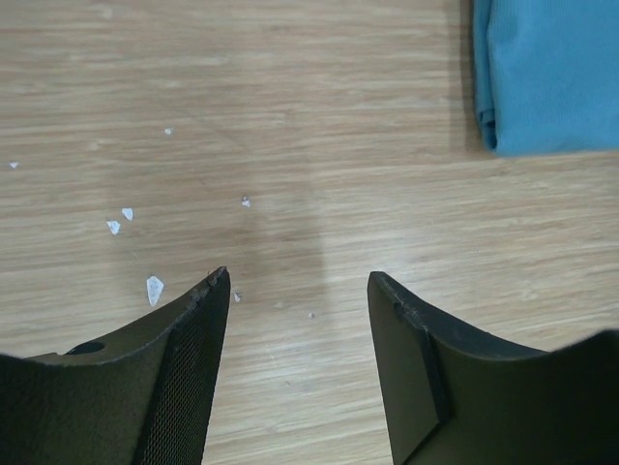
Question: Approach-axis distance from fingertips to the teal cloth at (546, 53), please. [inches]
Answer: 5.5 in or so.

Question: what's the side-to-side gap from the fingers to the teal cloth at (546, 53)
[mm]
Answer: Approximately 143 mm to the right.

